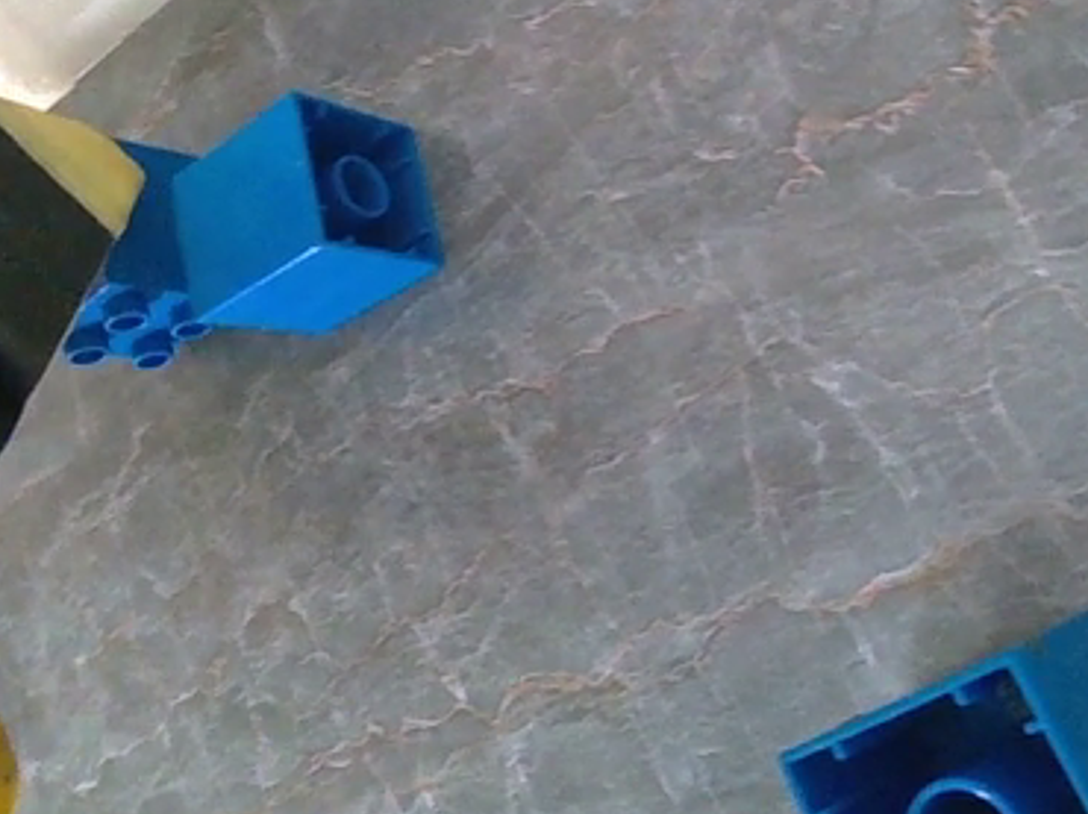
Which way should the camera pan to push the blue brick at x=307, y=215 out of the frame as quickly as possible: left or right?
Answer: Right.
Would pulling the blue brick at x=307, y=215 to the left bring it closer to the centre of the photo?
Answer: No.
